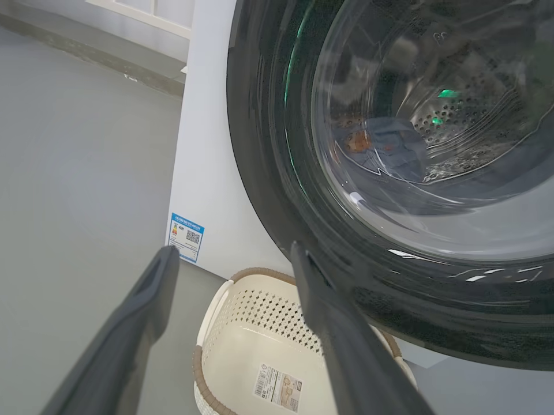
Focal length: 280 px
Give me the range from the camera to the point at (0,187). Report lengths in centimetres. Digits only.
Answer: 53.8
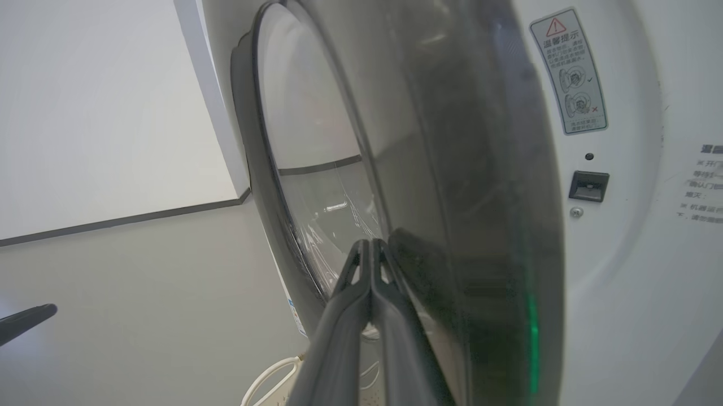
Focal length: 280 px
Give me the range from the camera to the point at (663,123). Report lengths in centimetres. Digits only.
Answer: 14.3
